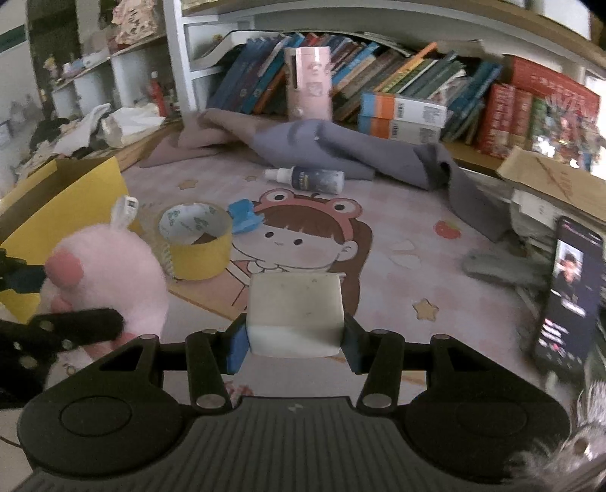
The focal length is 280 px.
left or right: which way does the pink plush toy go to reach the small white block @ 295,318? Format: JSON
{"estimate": "right"}
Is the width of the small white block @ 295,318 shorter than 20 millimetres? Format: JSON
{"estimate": false}
